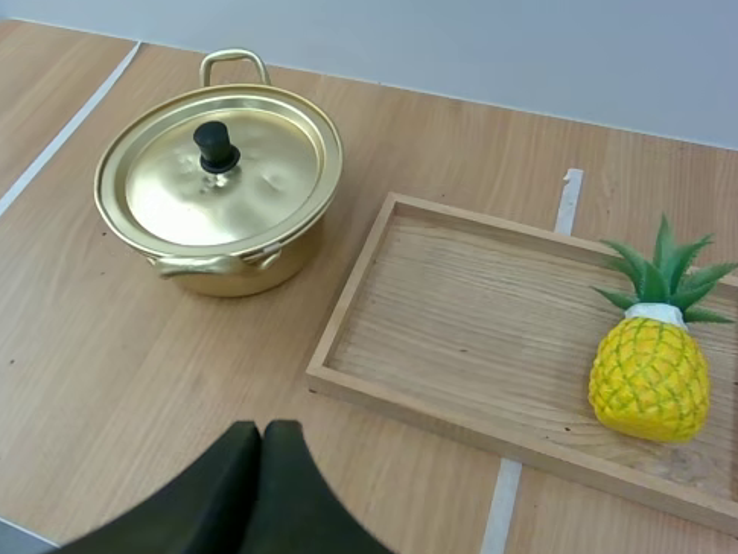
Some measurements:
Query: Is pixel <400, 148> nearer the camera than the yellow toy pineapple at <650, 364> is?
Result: no
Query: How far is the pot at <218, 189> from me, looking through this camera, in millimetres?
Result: Looks like 379mm.
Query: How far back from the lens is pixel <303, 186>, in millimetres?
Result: 386mm.
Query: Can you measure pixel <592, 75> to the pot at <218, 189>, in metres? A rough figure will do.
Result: I get 0.31m.
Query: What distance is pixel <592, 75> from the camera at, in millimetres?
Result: 479mm from the camera.
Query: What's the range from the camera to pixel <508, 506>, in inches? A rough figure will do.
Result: I'd estimate 13in.
